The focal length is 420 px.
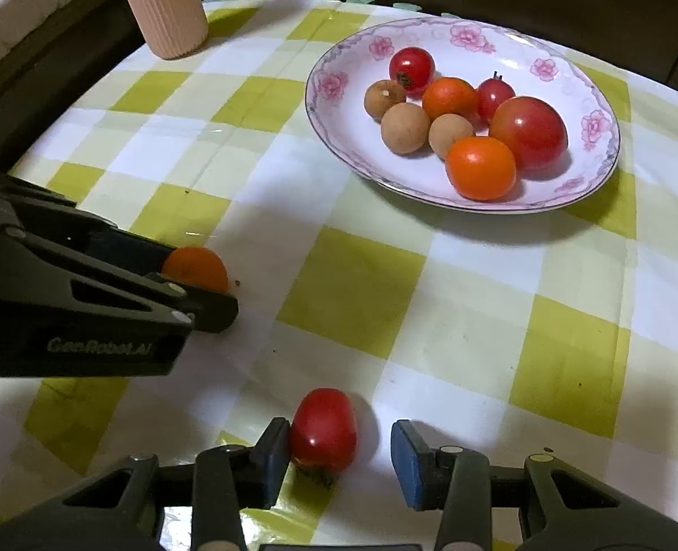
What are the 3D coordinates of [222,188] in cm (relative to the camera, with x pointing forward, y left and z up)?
(23.4, 6.7, 5.2)

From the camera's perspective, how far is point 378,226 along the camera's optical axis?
21.2 cm

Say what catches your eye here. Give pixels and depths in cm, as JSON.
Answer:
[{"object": "red cherry tomato", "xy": [324, 428], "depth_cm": 12.9}]

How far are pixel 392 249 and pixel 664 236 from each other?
16.8cm

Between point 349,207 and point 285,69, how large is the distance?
146mm

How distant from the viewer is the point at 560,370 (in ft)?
0.55

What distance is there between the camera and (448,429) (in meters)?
0.16

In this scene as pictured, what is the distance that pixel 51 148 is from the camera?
0.28 m

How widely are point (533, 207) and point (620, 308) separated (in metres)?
0.07

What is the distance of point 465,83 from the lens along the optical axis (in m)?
0.21

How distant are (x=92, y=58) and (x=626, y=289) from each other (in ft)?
1.57

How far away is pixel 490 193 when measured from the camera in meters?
0.19

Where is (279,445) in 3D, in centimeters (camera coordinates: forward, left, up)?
(11.0, 1.7, -4.8)

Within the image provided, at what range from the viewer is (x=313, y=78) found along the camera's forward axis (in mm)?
227

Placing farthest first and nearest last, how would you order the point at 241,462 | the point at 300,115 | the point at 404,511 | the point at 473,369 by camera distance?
the point at 300,115, the point at 473,369, the point at 404,511, the point at 241,462

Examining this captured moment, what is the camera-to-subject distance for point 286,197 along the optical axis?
0.743 feet

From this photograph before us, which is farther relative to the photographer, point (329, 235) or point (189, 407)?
point (329, 235)

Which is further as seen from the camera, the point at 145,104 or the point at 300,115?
the point at 145,104
